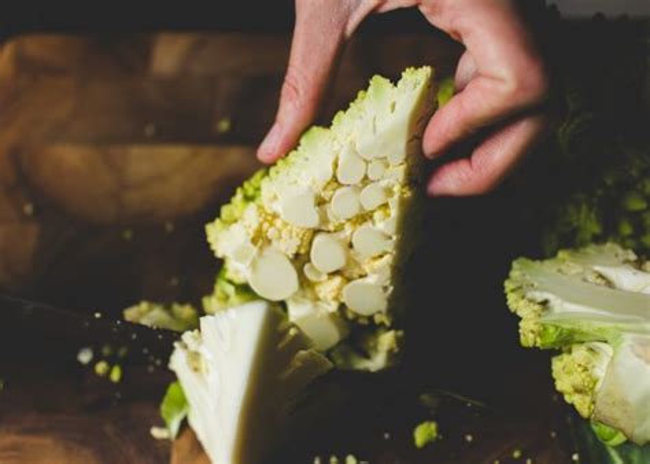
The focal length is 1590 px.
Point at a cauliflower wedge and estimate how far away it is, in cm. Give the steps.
Position in the image: (333, 224)
Endpoints: (295, 323), (407, 70)
Apparent size = sqrt((407 - 295)^2 + (323 - 70)^2) = 277 px
Physical size ≈ 12.5 cm
Distance from the camera = focal length * physical size / apparent size = 1590 * 12.5 / 277 = 71.8 cm
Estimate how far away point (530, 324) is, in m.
0.704
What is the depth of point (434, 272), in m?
0.784
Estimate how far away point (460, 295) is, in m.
0.796
